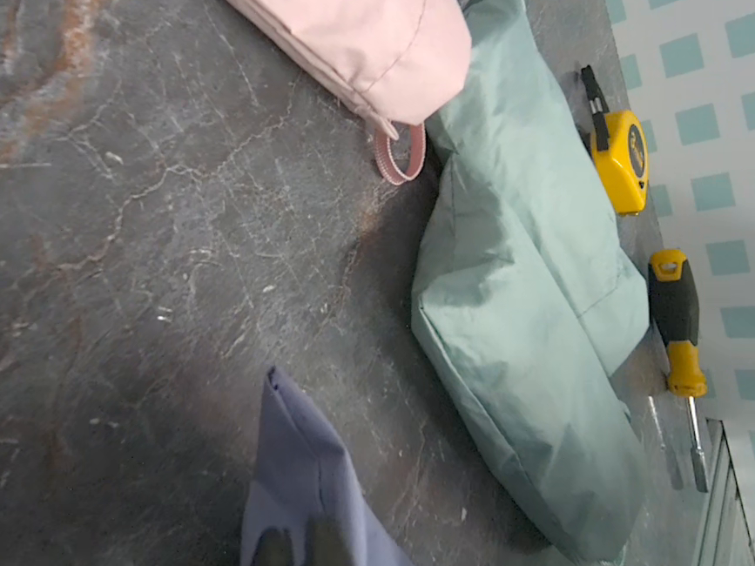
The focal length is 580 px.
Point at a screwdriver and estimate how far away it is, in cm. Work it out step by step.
Location: (671, 292)
Edge pixels: (666, 249), (700, 491)
Span in the image = √((700 - 666)² + (491 - 249)²) = 244 px
Real span ≈ 18.5 cm
Distance from the camera = focal length · real span / span in the image = 580 · 18.5 / 244 = 44.0 cm
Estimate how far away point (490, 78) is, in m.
0.22
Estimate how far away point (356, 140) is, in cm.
21.2
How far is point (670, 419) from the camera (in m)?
0.46
